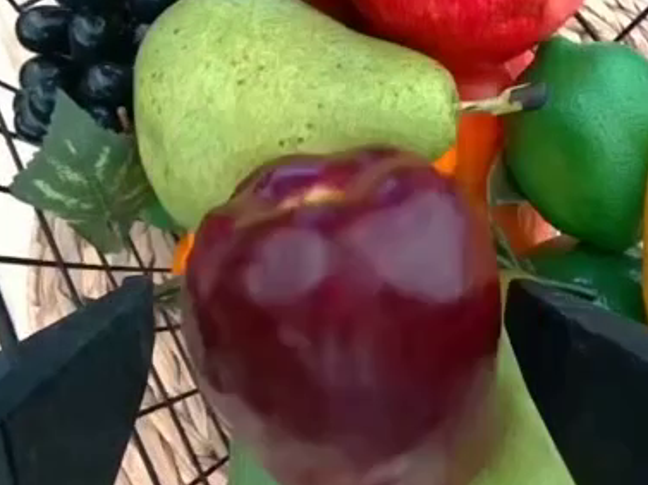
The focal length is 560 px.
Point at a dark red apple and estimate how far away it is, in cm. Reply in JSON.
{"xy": [342, 325], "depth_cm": 10.1}
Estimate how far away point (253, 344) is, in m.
0.109
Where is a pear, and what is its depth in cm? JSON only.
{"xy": [265, 85], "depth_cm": 14.0}
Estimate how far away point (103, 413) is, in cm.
8.2
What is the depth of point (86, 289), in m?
0.285
